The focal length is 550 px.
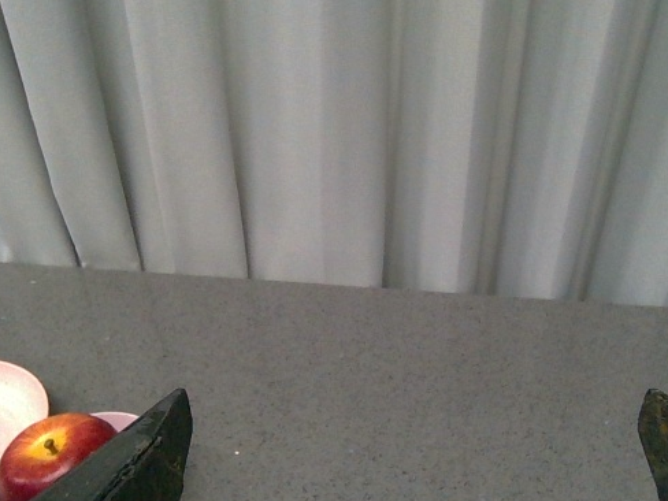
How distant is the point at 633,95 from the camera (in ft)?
1.96

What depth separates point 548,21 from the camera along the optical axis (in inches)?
21.87

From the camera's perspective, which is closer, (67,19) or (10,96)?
(67,19)

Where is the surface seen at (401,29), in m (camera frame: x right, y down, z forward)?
(0.071, -0.229, 0.575)

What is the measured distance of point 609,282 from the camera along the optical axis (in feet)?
2.25

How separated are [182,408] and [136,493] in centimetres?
1.9

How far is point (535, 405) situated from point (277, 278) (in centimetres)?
35.8

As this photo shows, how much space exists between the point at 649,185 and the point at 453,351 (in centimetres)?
30.0

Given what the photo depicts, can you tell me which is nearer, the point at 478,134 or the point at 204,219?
the point at 478,134

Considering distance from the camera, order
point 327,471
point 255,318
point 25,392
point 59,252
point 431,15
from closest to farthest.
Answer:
point 327,471
point 25,392
point 431,15
point 255,318
point 59,252

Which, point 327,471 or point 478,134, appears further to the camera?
point 478,134

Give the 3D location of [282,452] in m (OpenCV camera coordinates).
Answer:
(-0.043, 0.170, 0.452)

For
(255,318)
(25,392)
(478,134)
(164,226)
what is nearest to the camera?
(25,392)

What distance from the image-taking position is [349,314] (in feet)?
2.07

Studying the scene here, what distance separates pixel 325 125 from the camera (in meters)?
0.59

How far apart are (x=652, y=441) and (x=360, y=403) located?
0.42m

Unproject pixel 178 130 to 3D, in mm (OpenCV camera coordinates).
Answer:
(-168, -129, 607)

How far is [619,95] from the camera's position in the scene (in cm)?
58.1

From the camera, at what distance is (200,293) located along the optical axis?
677mm

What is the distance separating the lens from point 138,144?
645 mm

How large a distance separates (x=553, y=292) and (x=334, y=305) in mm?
276

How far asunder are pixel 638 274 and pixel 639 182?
0.12 m

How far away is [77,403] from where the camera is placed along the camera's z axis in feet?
1.69
